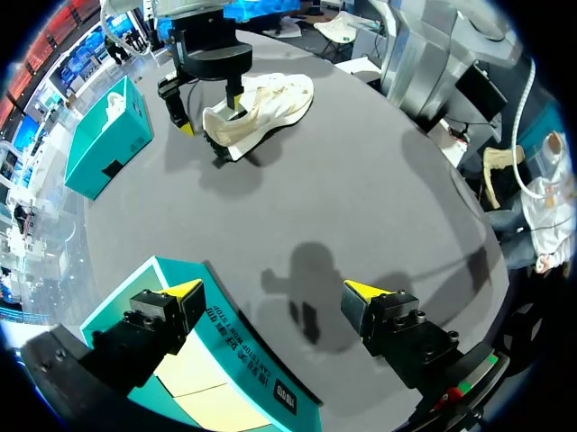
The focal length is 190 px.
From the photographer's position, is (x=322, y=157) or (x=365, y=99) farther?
(x=365, y=99)

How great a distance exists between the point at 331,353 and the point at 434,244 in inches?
11.55

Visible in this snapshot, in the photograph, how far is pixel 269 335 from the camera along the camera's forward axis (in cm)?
27.8

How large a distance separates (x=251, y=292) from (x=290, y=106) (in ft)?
1.225

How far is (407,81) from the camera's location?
49.9 centimetres

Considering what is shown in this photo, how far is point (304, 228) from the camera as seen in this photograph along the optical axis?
0.328 m

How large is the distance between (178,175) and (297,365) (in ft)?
1.494

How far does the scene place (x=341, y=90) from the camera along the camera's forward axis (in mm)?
426

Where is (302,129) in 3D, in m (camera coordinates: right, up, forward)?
(0.046, 0.189, 0.390)

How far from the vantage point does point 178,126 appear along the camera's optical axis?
0.754ft

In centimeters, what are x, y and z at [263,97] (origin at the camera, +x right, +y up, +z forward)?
(-3.3, 21.6, 30.4)

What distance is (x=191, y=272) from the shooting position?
254 mm

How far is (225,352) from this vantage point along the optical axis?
0.577ft

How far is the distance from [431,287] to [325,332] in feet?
0.759

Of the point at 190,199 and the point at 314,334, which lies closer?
the point at 314,334

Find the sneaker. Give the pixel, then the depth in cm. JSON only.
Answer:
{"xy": [266, 103], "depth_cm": 31.5}

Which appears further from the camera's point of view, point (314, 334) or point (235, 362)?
point (314, 334)

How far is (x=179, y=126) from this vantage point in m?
0.232
